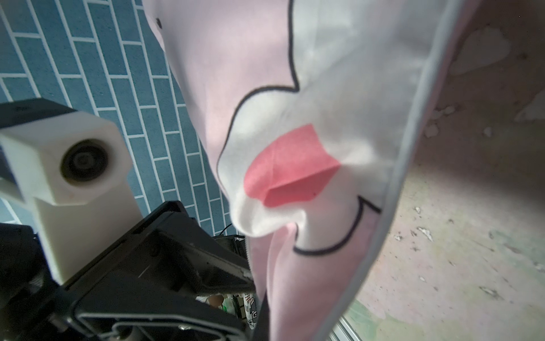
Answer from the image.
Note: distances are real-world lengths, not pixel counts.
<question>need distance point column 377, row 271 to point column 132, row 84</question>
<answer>22.9 inches.</answer>
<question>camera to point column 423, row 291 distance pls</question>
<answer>5.5 inches.</answer>
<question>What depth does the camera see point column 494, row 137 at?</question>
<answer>3.7 inches.</answer>
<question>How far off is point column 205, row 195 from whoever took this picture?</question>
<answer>24.7 inches.</answer>
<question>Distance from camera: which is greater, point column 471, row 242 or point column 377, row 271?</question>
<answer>Point column 377, row 271.</answer>
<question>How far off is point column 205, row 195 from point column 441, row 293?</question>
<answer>23.7 inches.</answer>
